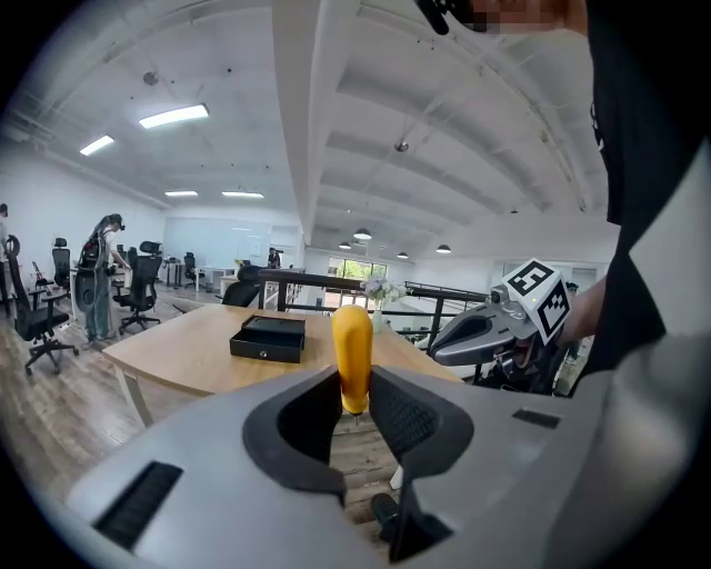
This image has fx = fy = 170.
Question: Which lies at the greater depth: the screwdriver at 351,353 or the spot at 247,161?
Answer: the spot at 247,161

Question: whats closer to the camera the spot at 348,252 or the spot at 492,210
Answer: the spot at 492,210

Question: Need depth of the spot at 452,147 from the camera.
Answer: 2.46 metres

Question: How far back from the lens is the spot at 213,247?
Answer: 4.29 metres

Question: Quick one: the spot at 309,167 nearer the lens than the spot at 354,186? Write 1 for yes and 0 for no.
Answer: 1

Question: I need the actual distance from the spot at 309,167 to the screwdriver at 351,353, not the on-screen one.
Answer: 2.19 metres

